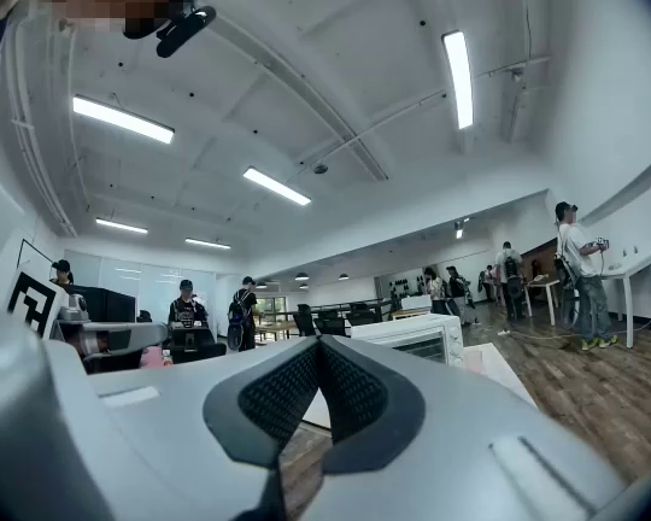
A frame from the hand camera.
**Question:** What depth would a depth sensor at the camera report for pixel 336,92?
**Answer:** ~1.64 m

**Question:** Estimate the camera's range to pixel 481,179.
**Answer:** ~2.35 m

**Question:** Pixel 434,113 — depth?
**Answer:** ~1.95 m

